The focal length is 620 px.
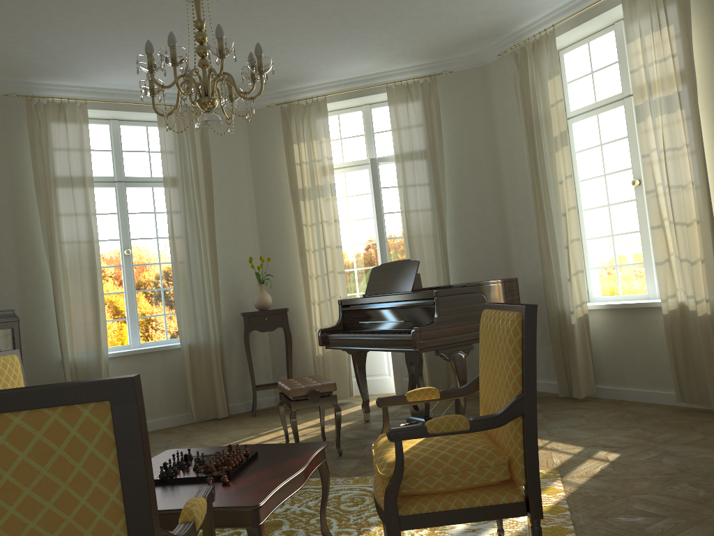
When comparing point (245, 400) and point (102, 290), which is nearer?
point (102, 290)

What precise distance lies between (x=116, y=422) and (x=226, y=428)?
5.22 metres

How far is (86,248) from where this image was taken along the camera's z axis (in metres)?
6.11

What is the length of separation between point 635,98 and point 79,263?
5.28 meters

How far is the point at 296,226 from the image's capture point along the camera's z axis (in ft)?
22.9

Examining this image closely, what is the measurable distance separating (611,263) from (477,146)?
188 centimetres

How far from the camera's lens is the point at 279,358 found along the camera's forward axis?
23.6 feet

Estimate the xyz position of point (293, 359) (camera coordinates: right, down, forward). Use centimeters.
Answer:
(-74, 106, 717)

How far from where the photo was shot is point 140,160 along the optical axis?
6979 millimetres

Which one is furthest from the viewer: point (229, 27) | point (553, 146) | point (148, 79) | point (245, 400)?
point (245, 400)

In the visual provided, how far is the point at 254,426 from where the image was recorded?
6101 mm

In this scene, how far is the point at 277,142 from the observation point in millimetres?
7249

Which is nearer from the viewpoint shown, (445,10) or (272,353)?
(445,10)

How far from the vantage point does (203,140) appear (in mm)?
6872

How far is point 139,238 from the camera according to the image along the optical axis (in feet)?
22.6

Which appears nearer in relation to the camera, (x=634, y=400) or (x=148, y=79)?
(x=148, y=79)

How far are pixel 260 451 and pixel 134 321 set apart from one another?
4268 mm

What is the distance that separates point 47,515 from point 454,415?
1.41 metres

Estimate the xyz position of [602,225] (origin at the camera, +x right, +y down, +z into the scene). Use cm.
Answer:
(236, -41, 594)

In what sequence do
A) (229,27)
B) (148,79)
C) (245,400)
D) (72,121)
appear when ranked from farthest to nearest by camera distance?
1. (245,400)
2. (72,121)
3. (229,27)
4. (148,79)

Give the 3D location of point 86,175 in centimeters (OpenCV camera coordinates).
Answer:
(-271, -93, 621)

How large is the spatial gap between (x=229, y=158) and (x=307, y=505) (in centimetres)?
463

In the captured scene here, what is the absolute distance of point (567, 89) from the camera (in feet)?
20.2
